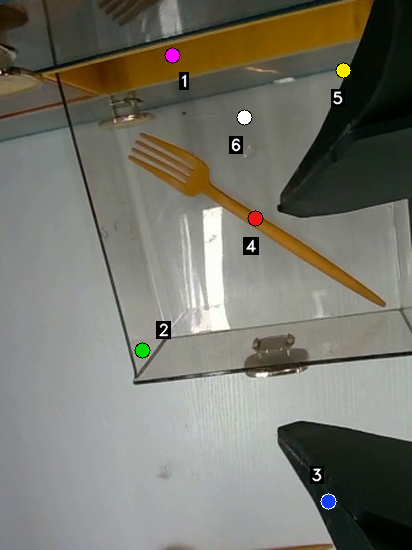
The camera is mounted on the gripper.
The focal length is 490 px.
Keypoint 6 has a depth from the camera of 0.37 m.
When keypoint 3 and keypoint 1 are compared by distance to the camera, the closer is keypoint 3.
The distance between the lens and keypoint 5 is 0.35 m.
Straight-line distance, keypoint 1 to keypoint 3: 0.26 m.
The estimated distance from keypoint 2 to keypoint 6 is 0.19 m.
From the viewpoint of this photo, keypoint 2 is 0.29 m away.
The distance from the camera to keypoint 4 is 0.38 m.
